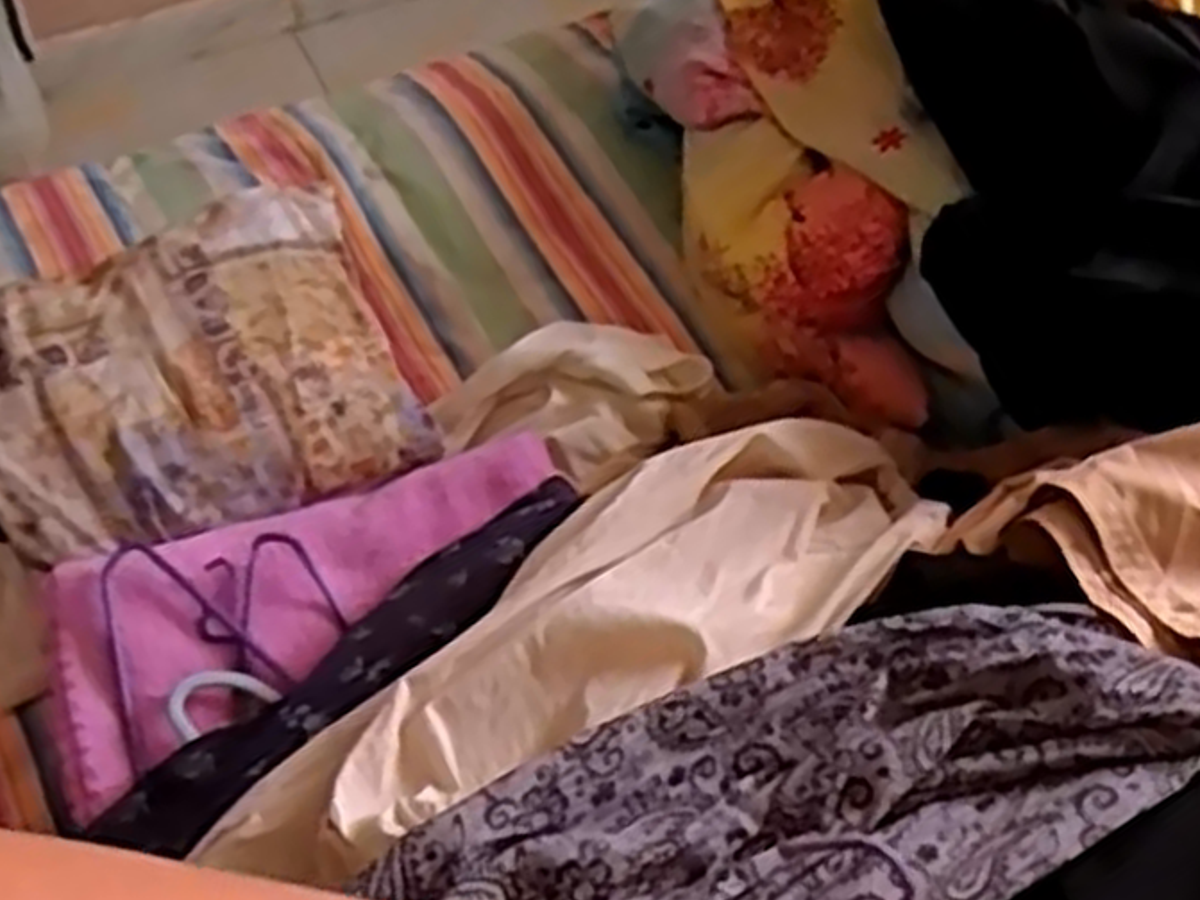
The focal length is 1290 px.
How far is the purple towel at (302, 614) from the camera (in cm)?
82.5
